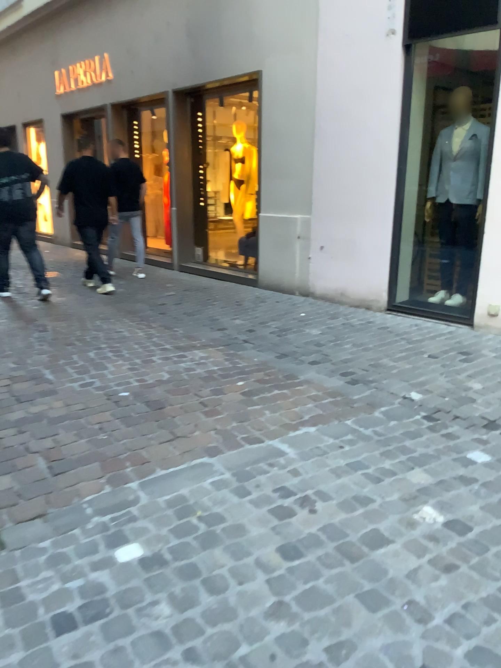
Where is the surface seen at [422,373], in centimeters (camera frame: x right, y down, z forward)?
(114, 31, 364)

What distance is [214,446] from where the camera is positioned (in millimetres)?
2580

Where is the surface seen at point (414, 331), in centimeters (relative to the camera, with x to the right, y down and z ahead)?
(139, 4, 464)

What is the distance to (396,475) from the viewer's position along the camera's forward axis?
235 cm

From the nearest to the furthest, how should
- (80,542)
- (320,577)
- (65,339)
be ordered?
(320,577)
(80,542)
(65,339)

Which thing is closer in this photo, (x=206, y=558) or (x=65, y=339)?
(x=206, y=558)

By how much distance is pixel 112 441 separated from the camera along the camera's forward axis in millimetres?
2625

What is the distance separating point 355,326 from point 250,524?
3031 millimetres

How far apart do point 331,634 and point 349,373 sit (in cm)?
223

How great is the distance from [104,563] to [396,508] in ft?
3.54

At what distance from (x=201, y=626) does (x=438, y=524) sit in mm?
955

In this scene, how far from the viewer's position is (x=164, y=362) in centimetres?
376

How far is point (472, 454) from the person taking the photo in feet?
8.36

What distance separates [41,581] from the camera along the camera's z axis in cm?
172

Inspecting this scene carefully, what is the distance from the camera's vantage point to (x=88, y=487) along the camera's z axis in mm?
2236

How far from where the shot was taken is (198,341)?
4.29 metres

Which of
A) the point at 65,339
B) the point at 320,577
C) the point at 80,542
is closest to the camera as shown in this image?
the point at 320,577

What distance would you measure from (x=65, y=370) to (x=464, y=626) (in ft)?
9.15

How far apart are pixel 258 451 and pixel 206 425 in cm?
38

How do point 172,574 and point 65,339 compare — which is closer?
point 172,574

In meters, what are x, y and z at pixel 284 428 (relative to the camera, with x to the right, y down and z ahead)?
(0.18, 0.51, 2.79)

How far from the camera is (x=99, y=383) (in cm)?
336
